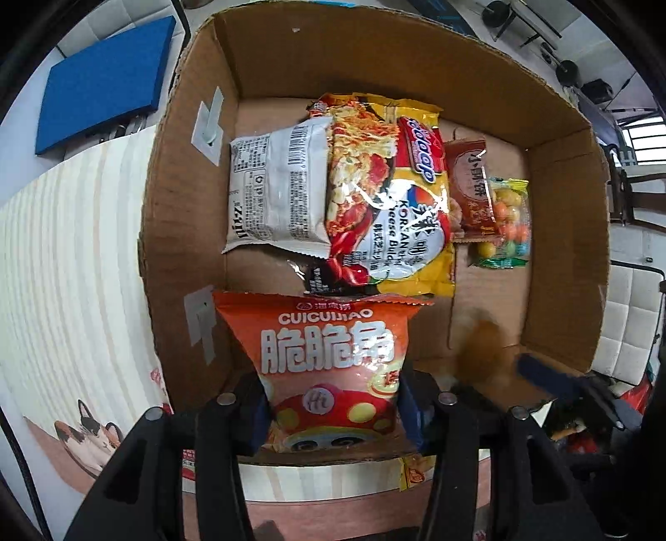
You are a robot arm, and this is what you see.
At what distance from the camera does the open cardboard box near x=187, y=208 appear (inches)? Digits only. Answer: 4.9
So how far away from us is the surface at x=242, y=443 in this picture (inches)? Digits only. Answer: 2.5
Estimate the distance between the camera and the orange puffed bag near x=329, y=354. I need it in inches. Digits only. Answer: 3.4
